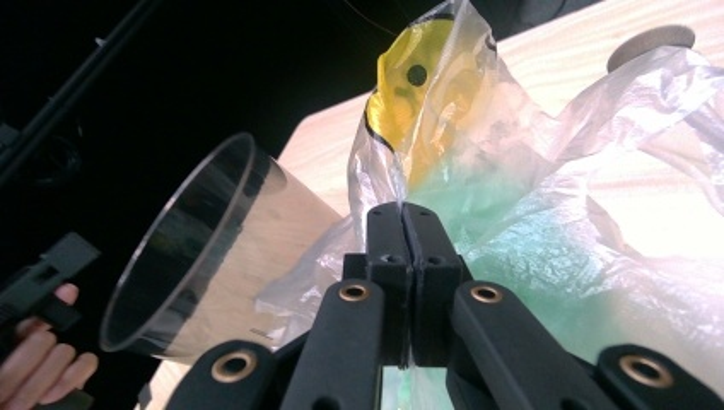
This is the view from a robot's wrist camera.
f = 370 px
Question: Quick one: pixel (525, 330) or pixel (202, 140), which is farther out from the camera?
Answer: pixel (202, 140)

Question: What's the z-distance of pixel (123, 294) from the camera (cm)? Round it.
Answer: 28

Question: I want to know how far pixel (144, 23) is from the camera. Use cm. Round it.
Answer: 102

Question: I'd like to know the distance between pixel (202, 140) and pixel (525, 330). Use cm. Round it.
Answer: 123

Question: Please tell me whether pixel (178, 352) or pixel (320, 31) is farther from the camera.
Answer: pixel (320, 31)

